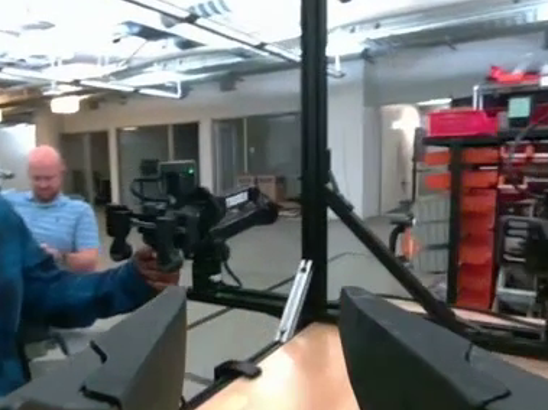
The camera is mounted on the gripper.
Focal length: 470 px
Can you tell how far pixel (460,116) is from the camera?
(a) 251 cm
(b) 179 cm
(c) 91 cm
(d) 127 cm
(a)

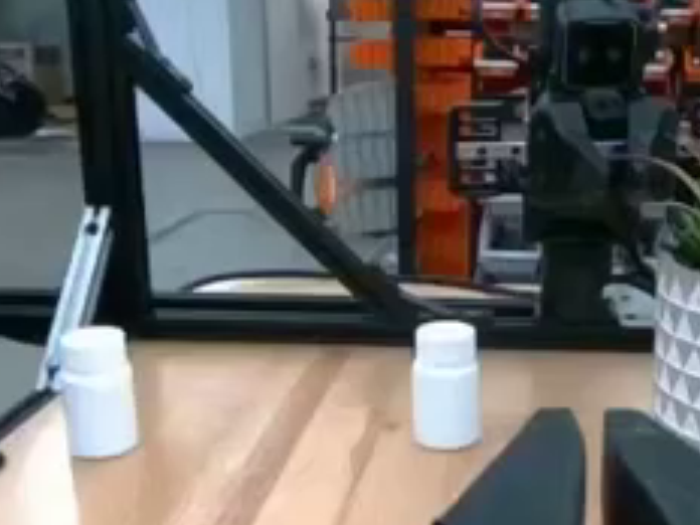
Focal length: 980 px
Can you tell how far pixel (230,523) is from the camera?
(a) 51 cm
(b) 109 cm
(a)

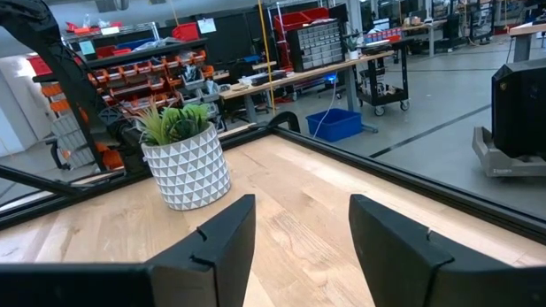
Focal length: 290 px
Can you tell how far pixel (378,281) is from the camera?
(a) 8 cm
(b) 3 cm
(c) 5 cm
(a)

